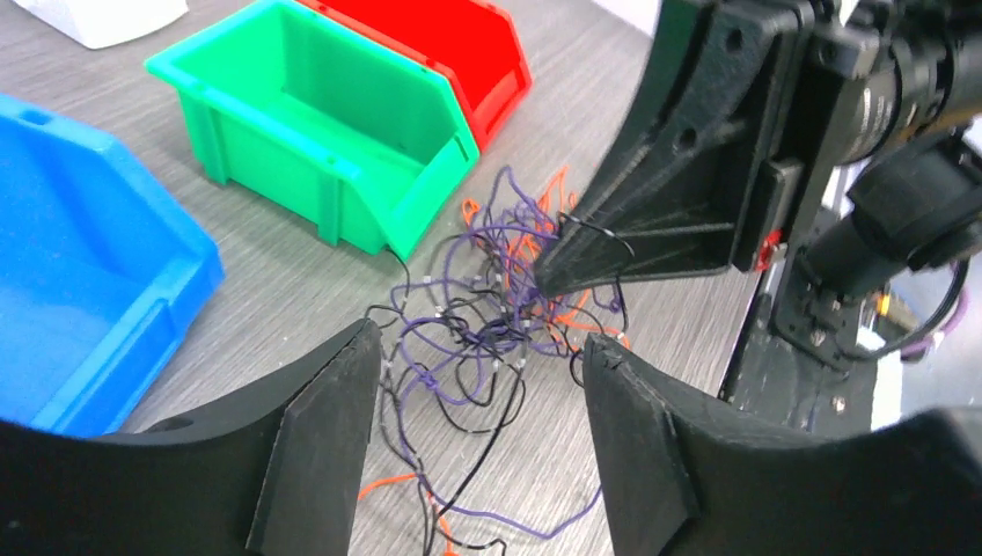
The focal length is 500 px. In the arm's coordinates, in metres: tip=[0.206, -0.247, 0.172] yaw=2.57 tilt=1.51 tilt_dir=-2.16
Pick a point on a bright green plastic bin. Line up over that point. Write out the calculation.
Bright green plastic bin: at (325, 121)
Spot straight below the gripper: (415, 481)
Gap right in the image ≈ -0.098 m
Gap up in the image ≈ 0.270 m
Image right, in the arm's axes = (cos(yaw), sin(yaw)) = (cos(2.57), sin(2.57)) = (-0.841, 0.541)
Image up, in the arm's axes = (-sin(yaw), cos(yaw)) = (-0.541, -0.841)
Move = gap right · image right + gap up · image up = -0.098 · (-0.841, 0.541) + 0.270 · (-0.541, -0.841) = (-0.064, -0.280) m
New position = tip + move = (0.206, -0.247) + (-0.064, -0.280) = (0.142, -0.527) m
Distance to move = √((-0.064)² + (-0.280)²) = 0.287 m
Lined up to begin with (within 0.02 m)? 0.287 ≥ 0.02, so no
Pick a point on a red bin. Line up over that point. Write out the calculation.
Red bin: at (455, 35)
Spot straight below the gripper: (415, 481)
Gap right in the image ≈ -0.003 m
Gap up in the image ≈ 0.367 m
Image right, in the arm's axes = (cos(yaw), sin(yaw)) = (cos(2.57), sin(2.57)) = (-0.841, 0.541)
Image up, in the arm's axes = (-sin(yaw), cos(yaw)) = (-0.541, -0.841)
Move = gap right · image right + gap up · image up = -0.003 · (-0.841, 0.541) + 0.367 · (-0.541, -0.841) = (-0.196, -0.310) m
New position = tip + move = (0.206, -0.247) + (-0.196, -0.310) = (0.010, -0.557) m
Distance to move = √((-0.196)² + (-0.310)²) = 0.367 m
Lined up to begin with (within 0.02 m)? 0.367 ≥ 0.02, so no
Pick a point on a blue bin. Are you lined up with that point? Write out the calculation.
Blue bin: at (110, 269)
Spot straight below the gripper: (415, 481)
Gap right in the image ≈ -0.188 m
Gap up in the image ≈ 0.102 m
Image right, in the arm's axes = (cos(yaw), sin(yaw)) = (cos(2.57), sin(2.57)) = (-0.841, 0.541)
Image up, in the arm's axes = (-sin(yaw), cos(yaw)) = (-0.541, -0.841)
Move = gap right · image right + gap up · image up = -0.188 · (-0.841, 0.541) + 0.102 · (-0.541, -0.841) = (0.103, -0.187) m
New position = tip + move = (0.206, -0.247) + (0.103, -0.187) = (0.309, -0.434) m
Distance to move = √(0.103² + (-0.187)²) = 0.213 m
Lined up (within 0.02 m)? 0.213 ≥ 0.02, so no
